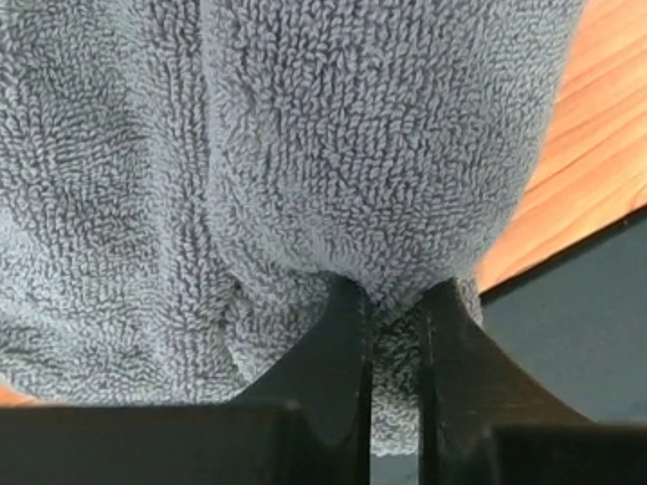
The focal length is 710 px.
The distance from the gripper fingertips to the large plain grey terry towel seen at (125, 83) is what, in centimeters? Return JSON. -> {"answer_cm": 6.7}
